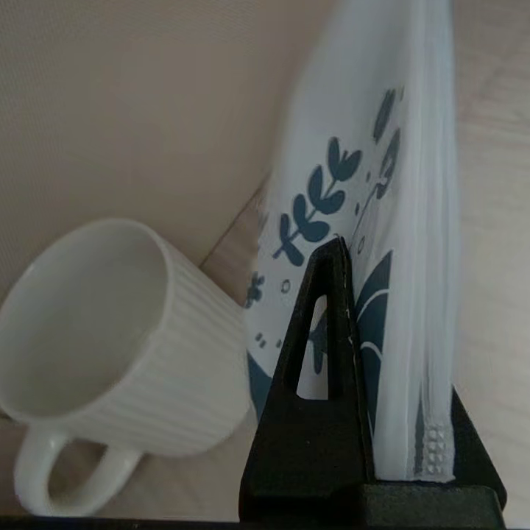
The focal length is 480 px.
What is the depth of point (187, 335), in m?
0.19
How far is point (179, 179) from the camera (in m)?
0.28
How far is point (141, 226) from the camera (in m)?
0.21
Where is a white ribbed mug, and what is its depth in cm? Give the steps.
Location: (116, 350)
Opposite edges: (45, 251), (157, 454)
Span in pixels = sqrt((157 - 45)^2 + (454 - 251)^2) = 232 px
True span ≈ 10.7 cm
Depth = focal length * true span / span in pixels = 480 * 10.7 / 232 = 22.1 cm
